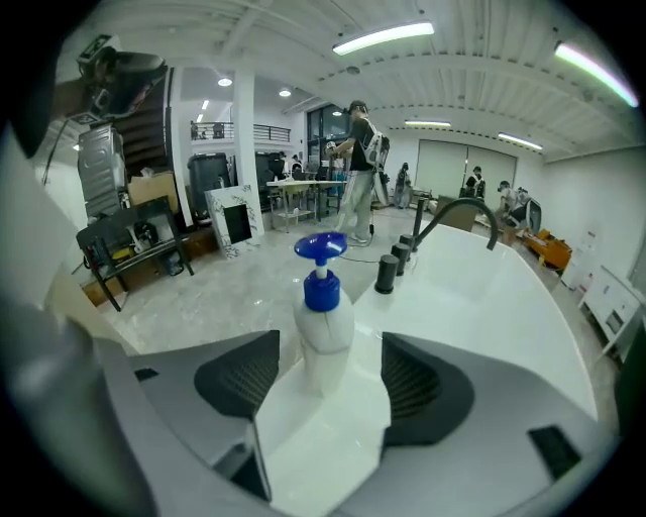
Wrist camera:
In this image, the depth of the point at (217, 319) is roughly 0.92 metres.
In this image, the depth of the point at (374, 175) is roughly 1.52 metres.
In this image, the depth of the point at (278, 156) is roughly 2.85 metres.
In this image, the depth of the point at (202, 231) is roughly 1.66 metres.
In this image, the depth of the point at (355, 180) is roughly 1.59 metres.
In this image, the depth of the point at (239, 169) is roughly 1.77 metres.
The point at (260, 252) appears at a camera distance of 1.80 metres.
